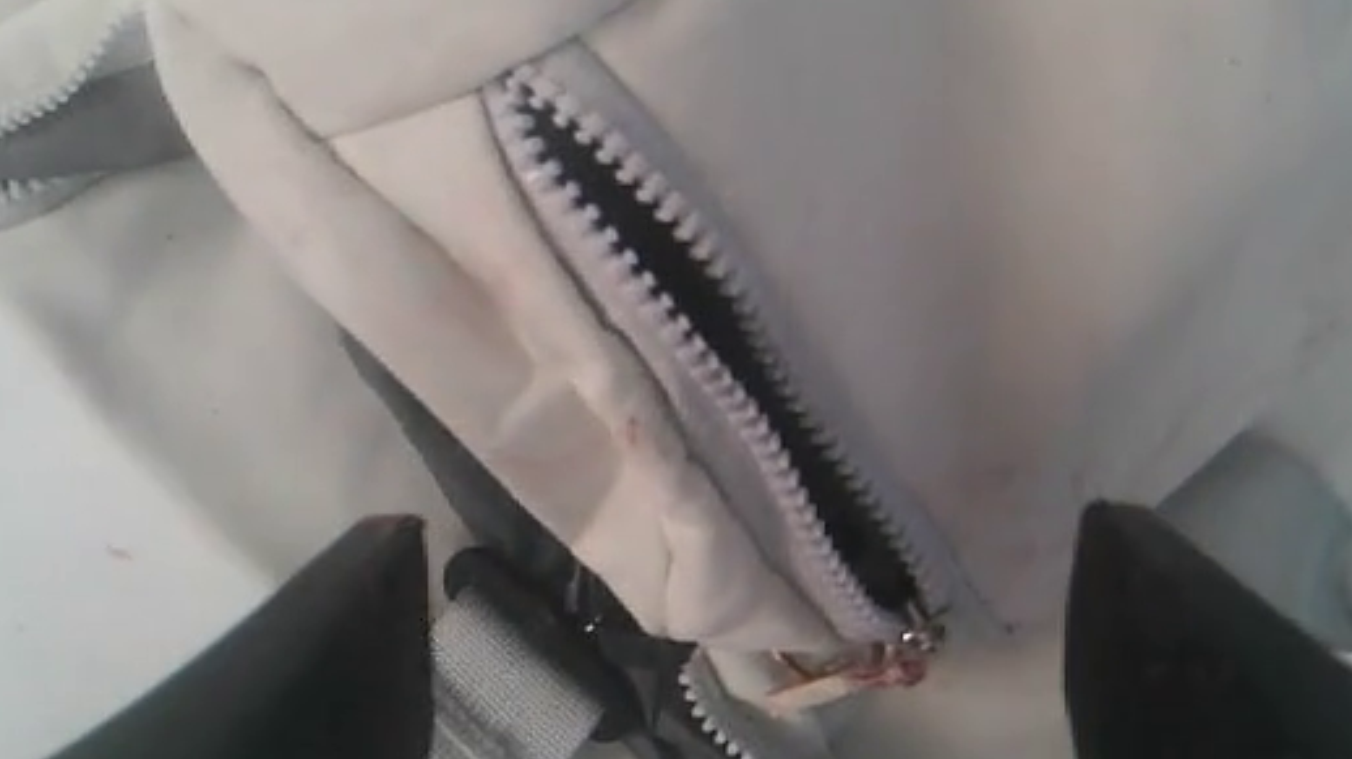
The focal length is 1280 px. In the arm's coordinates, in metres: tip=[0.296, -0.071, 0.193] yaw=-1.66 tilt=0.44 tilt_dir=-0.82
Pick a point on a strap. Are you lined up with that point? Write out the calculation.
Strap: pixel (507, 682)
Spot straight below the gripper: (635, 487)
Gap right in the image ≈ -0.004 m
Gap up in the image ≈ -0.056 m
Image right, in the arm's axes = (cos(yaw), sin(yaw)) = (cos(-1.66), sin(-1.66)) = (-0.089, -0.996)
Image up, in the arm's axes = (-sin(yaw), cos(yaw)) = (0.996, -0.089)
Move = gap right × image right + gap up × image up = -0.004 × (-0.089, -0.996) + (-0.056) × (0.996, -0.089) = (-0.055, 0.009) m
Target = tip + move = (0.296, -0.071) + (-0.055, 0.009) = (0.241, -0.062) m
Distance to move = √((-0.055)² + 0.009²) = 0.056 m
Lined up (within 0.02 m)? 0.056 ≥ 0.02, so no
